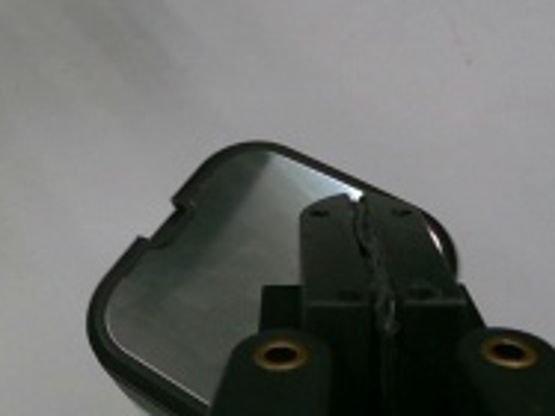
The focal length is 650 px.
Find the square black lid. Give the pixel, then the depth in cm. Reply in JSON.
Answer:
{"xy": [161, 298], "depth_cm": 15.6}

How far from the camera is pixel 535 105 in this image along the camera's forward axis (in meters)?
0.297

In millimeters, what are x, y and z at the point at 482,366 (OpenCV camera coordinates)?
(22, 17, 69)

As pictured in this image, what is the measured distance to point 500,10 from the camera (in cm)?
33.6

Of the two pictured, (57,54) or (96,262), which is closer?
(96,262)

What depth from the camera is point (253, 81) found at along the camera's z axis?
0.313 m

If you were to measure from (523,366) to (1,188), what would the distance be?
0.857 feet

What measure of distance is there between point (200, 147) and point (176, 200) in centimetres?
12.2

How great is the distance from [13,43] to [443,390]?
322 millimetres

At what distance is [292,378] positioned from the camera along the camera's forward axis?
6.8 cm

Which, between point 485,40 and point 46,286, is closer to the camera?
point 46,286

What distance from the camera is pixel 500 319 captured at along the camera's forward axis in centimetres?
23.8

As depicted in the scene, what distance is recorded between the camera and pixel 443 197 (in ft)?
0.884

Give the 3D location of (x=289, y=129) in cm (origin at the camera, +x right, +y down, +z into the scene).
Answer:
(0.6, -3.6, 29.4)

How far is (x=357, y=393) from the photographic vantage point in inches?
3.09

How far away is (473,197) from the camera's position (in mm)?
269

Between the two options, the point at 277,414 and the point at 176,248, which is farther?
the point at 176,248

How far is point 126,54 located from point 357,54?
116 millimetres
